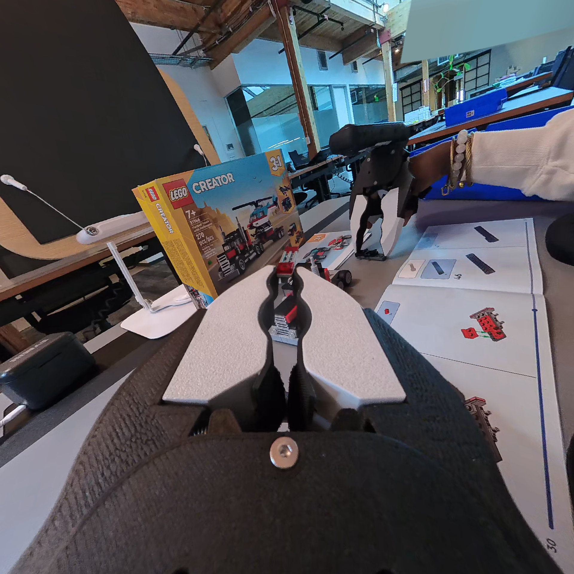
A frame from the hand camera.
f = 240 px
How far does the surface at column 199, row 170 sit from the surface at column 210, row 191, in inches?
around 1.1 inches
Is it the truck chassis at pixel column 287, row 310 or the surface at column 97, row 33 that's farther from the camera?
the surface at column 97, row 33
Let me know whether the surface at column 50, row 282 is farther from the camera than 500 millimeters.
yep
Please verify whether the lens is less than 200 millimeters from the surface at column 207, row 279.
nope
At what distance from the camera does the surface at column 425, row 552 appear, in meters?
around 0.038 meters
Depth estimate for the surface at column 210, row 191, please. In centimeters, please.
around 33.2 centimeters
